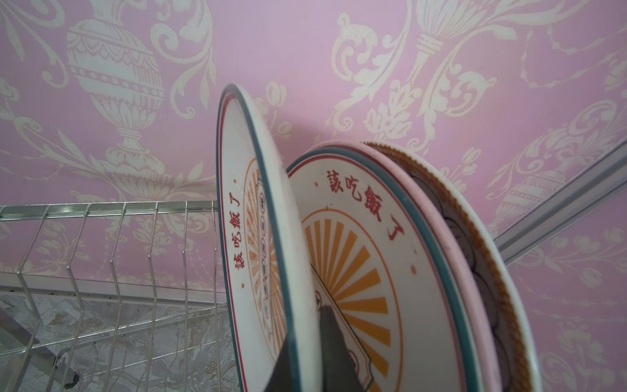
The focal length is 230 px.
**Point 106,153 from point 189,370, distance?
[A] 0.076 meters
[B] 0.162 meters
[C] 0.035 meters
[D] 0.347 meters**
[D] 0.347 meters

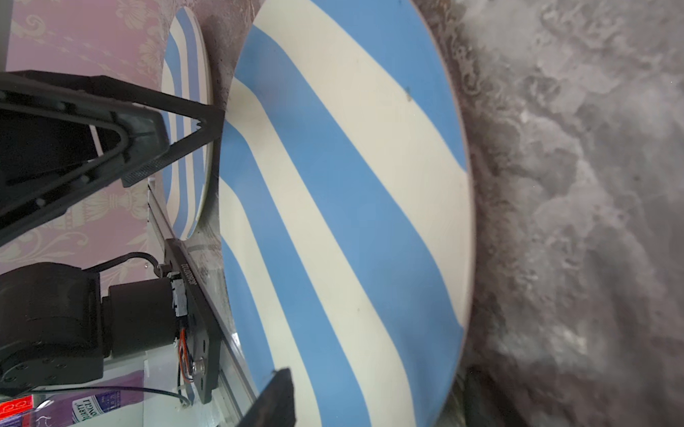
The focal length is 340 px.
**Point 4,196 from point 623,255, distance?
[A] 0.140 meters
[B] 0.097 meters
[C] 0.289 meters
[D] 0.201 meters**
[D] 0.201 meters

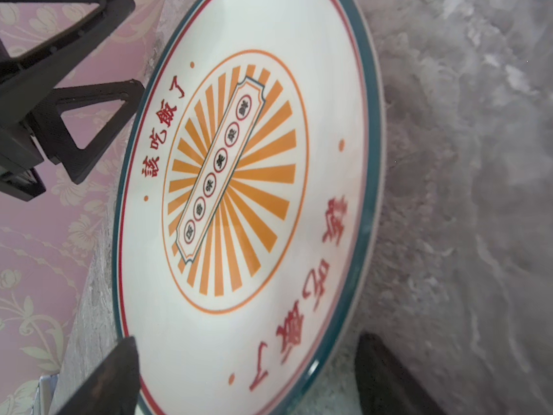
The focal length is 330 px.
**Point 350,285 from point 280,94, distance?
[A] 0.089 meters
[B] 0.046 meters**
[A] 0.089 meters

